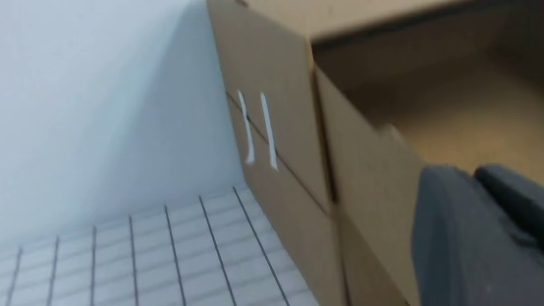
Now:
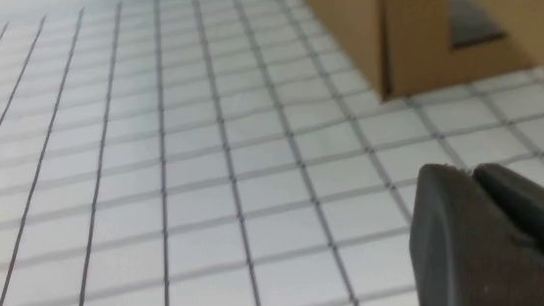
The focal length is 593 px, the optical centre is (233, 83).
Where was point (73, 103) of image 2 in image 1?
out of view
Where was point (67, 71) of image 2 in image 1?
out of view
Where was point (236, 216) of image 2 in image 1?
out of view
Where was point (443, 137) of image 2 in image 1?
out of view
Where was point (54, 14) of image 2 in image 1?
[30, 244]
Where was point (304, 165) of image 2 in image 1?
out of view
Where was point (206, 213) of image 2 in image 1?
out of view
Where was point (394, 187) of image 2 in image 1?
out of view
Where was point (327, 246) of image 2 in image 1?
out of view
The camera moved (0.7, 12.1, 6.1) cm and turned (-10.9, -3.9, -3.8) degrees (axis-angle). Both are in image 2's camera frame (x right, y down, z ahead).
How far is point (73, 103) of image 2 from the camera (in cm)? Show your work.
Same point in image 1: out of view, so can't triangulate
Depth by eye: about 52.1 cm
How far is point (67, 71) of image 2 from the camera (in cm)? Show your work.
Same point in image 1: out of view, so can't triangulate
Depth by eye: about 57.8 cm
